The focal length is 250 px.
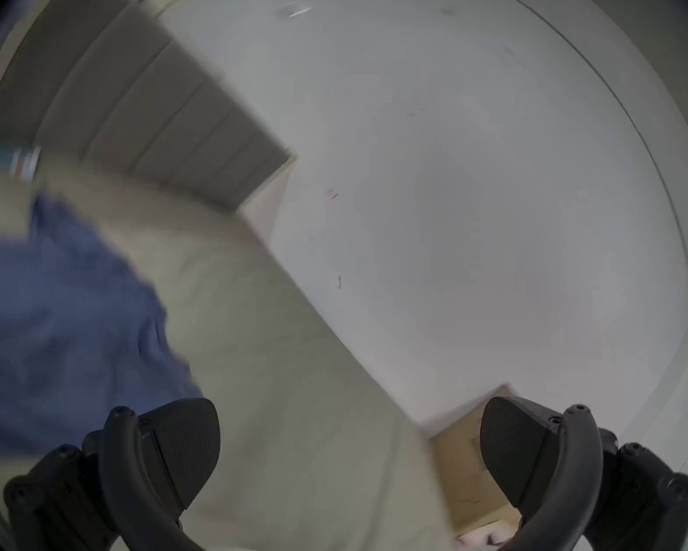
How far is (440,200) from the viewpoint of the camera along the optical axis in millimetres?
1000

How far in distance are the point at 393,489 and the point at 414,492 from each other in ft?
0.40

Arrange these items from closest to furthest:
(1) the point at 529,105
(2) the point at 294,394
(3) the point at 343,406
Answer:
(2) the point at 294,394, (3) the point at 343,406, (1) the point at 529,105

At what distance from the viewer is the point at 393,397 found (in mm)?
1018

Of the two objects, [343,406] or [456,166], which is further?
[456,166]

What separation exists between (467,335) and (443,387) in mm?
284

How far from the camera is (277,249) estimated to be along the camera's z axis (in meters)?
1.13

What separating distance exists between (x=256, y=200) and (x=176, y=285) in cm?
77.1

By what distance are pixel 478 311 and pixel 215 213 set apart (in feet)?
3.90

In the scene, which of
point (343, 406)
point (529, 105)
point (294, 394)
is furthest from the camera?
point (529, 105)

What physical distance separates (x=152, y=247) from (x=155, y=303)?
17.4 cm

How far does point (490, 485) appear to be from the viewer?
556 mm

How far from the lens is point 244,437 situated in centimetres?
34.1

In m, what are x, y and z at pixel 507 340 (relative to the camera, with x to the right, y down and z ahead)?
(0.777, 0.302, 0.989)

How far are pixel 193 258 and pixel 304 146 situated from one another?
0.78 meters

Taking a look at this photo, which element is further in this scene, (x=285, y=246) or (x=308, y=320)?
(x=285, y=246)

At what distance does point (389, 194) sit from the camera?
1.03m

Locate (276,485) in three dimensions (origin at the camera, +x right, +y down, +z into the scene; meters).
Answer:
(-0.115, 0.343, 0.304)

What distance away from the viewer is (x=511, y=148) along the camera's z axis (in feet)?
3.00

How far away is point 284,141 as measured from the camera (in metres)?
1.09

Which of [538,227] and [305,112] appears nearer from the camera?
[538,227]

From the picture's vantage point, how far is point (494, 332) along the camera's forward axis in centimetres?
100.0

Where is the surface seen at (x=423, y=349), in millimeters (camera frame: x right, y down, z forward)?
(361, 334, 1058)
